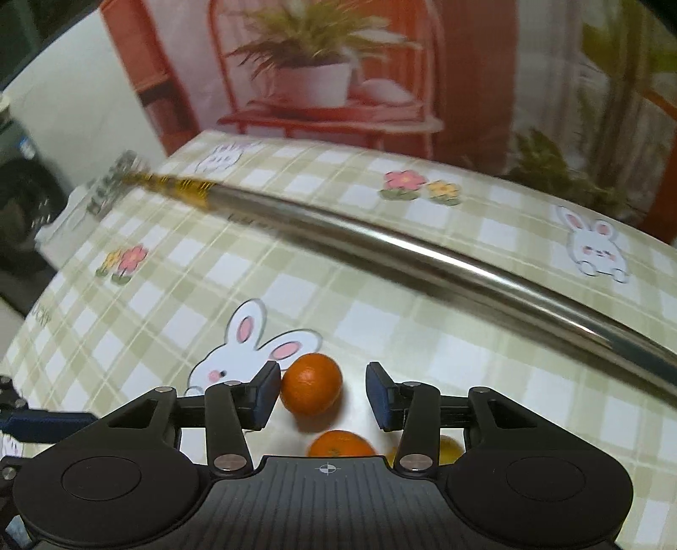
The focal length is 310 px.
Question: Tell me which of the surface at (448,188) and the table at (381,275) sits nearer to the lens. Format: JSON
Answer: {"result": "table at (381,275)"}

Question: Distance of the orange at (311,389) from the lens in centimeters? Format: JSON
Answer: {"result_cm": 14.5}

Question: Is the surface at (519,314) less than 8.3 cm from the camera? Format: JSON
Answer: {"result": false}

Question: Of the surface at (449,369) and the surface at (216,152), which one is farther from the camera? Format: JSON
Answer: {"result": "surface at (216,152)"}

Question: Can you tell how far the surface at (586,260) is from the camera in centimeters? Format: JSON
Answer: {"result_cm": 20.2}

Question: Can you tell me which is farther away, the surface at (234,122) or the surface at (207,235)? Format: JSON
Answer: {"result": "surface at (234,122)"}

